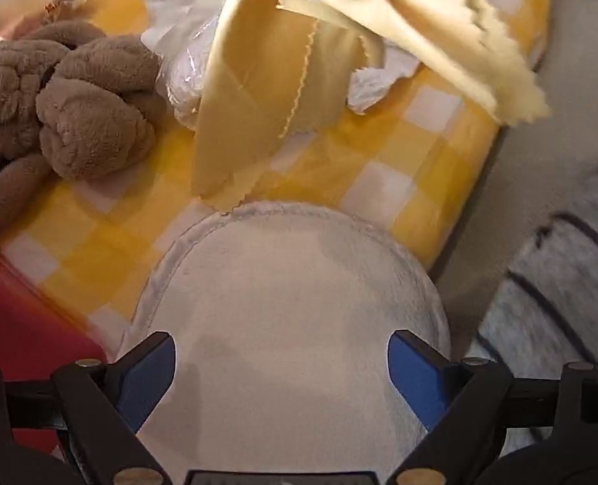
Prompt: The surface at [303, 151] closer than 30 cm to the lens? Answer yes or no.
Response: Yes

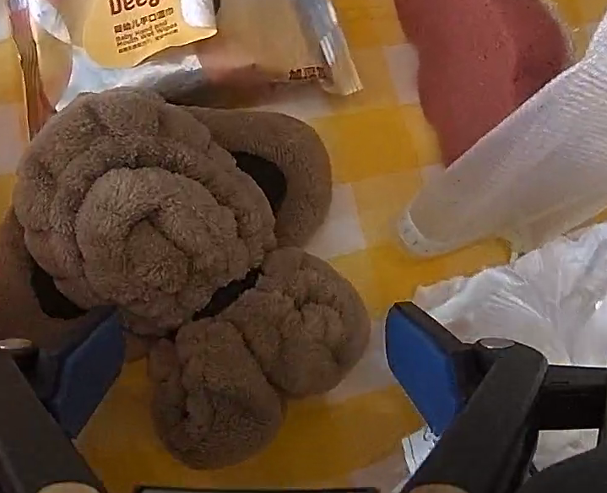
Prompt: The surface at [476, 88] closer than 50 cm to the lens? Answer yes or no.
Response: Yes

